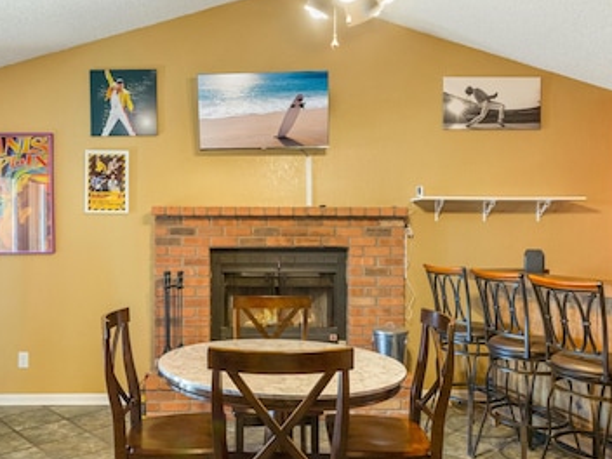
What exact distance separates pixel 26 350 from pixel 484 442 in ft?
10.9

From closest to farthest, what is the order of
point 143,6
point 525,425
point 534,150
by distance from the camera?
point 525,425
point 143,6
point 534,150

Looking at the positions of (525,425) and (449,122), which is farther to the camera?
(449,122)

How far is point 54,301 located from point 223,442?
2.69 m

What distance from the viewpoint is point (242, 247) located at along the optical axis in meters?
3.82

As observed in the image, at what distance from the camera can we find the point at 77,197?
3761mm

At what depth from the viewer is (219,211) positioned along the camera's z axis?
12.3 feet

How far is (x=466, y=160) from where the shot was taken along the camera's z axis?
4.08m

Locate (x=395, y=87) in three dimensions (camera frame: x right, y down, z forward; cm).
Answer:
(70, -113, 401)

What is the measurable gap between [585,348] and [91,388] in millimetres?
3312

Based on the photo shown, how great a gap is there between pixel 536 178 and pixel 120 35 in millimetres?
3465

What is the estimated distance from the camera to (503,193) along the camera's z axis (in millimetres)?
4086

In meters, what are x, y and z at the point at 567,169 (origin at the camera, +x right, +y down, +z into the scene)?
(2.05, -0.48, 4.14)

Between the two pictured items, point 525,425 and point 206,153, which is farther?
point 206,153

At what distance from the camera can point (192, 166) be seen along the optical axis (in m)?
3.87

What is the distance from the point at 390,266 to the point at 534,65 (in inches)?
76.8

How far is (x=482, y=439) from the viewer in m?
3.34

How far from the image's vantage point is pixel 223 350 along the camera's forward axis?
1.57 metres

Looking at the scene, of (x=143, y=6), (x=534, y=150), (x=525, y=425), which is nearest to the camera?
(x=525, y=425)

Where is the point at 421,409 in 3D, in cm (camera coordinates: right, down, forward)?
(51, 81, 234)

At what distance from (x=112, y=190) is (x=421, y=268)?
98.0 inches

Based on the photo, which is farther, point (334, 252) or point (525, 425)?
point (334, 252)

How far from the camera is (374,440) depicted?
2.15 m
